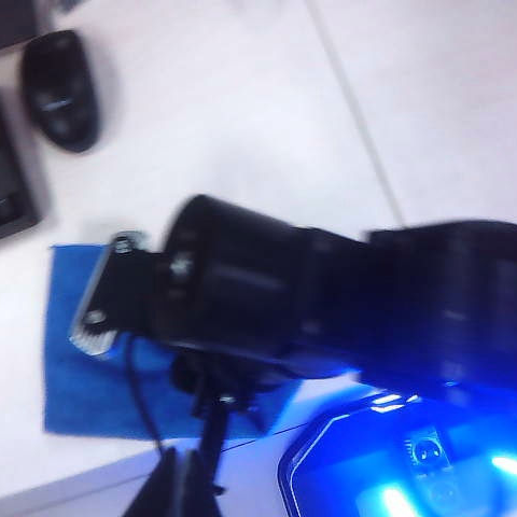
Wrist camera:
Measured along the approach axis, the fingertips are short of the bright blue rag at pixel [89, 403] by 0.22 m.
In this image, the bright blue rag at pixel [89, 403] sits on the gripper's left.
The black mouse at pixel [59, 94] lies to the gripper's left.
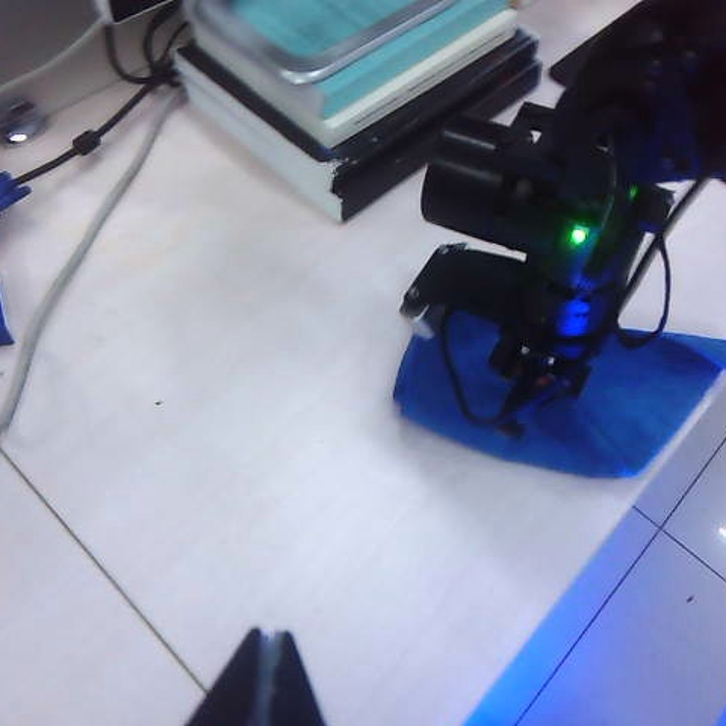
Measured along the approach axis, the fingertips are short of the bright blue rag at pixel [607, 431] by 0.34 m.
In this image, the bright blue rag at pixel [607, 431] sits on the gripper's right.
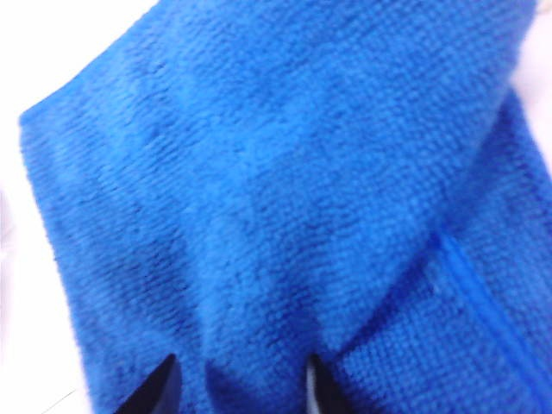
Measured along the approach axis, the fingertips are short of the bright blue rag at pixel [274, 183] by 0.02 m.
